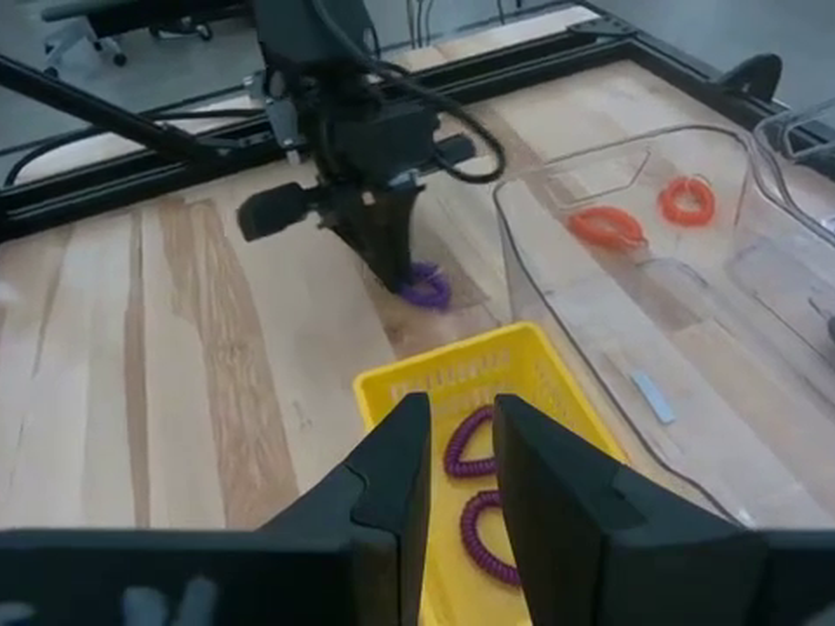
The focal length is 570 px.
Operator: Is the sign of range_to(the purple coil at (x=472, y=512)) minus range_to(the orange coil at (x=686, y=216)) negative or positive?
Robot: negative
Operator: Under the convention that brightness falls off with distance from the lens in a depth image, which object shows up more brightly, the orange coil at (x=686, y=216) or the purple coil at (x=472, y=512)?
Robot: the purple coil
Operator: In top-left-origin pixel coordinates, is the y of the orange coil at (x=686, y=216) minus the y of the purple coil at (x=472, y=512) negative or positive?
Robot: negative
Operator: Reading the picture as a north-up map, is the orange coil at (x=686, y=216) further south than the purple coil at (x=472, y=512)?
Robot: no
